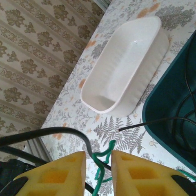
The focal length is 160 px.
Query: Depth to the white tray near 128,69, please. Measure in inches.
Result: 16.8 in
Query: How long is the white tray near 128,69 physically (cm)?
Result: 23.8 cm
